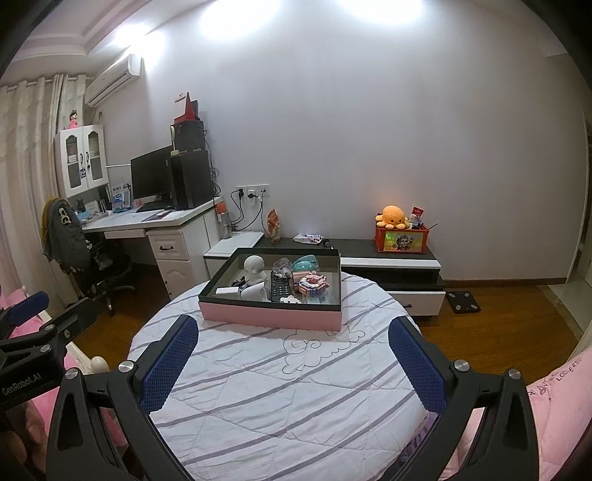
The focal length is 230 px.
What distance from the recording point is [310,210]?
1.55 m

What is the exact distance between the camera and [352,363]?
323 millimetres

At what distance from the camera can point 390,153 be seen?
50.03 inches

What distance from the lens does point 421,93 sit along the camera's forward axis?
103.1cm

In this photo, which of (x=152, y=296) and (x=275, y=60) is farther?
(x=152, y=296)

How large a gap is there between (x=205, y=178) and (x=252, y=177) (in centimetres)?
33.7

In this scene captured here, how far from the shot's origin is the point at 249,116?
133.4cm

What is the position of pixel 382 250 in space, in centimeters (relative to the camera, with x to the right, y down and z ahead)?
(56.1, -2.1, 134.0)

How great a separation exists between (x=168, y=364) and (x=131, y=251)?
8.700 ft

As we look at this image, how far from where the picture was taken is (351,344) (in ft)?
1.19

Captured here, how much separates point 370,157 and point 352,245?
593mm

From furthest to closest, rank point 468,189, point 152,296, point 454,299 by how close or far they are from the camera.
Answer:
point 152,296
point 454,299
point 468,189

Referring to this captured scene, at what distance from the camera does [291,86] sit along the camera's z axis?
3.921 feet

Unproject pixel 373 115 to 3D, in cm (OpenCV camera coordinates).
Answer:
(51.7, -87.3, 118.8)

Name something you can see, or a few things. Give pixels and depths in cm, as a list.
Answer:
- low black-and-white cabinet (392,266): 119.0 cm
- round table (281,389): 29.3 cm
- pink block model (313,284): 45.9 cm
- orange plush (394,218): 124.7 cm
- shallow pink box (270,316): 40.9 cm
- black remote (279,287): 50.8 cm

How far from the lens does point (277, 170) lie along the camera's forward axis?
147.1 centimetres

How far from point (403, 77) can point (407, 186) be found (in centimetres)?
77.5

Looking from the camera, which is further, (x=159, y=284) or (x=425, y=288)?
(x=159, y=284)
